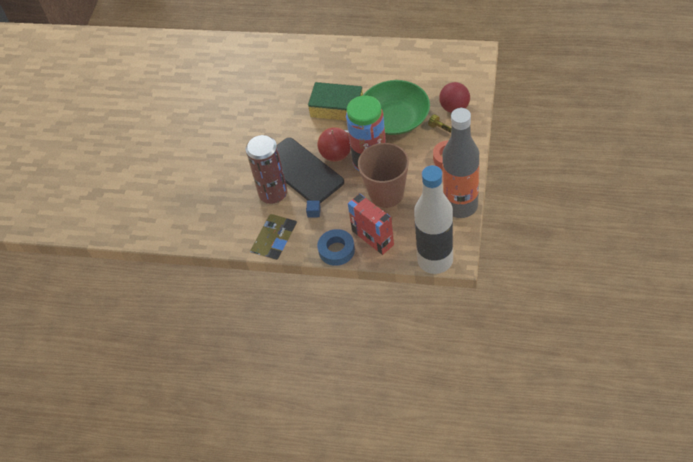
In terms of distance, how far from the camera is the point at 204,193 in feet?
5.742

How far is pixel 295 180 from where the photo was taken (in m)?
1.737

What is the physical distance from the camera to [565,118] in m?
2.977

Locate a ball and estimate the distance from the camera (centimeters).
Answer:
(454, 97), 175.9 centimeters

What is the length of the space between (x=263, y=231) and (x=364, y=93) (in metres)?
0.338

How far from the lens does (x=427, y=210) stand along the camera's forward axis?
147.8 centimetres

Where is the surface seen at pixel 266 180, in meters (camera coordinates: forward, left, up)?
(1.660, 0.139, 0.088)

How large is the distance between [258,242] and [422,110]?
40.1 centimetres

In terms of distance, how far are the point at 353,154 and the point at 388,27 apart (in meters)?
1.671

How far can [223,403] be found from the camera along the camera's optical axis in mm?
2529

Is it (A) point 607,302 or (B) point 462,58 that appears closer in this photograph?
(B) point 462,58

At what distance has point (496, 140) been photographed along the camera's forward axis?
295.4 cm

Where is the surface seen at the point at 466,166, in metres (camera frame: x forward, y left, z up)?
(1.551, -0.193, 0.104)

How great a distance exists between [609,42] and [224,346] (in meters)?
1.598

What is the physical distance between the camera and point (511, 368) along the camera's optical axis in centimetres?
250.8

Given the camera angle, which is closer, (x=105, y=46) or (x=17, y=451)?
(x=105, y=46)

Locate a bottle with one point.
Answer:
(434, 224)

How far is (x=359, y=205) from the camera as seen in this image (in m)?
1.598

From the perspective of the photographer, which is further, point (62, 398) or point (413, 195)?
point (62, 398)
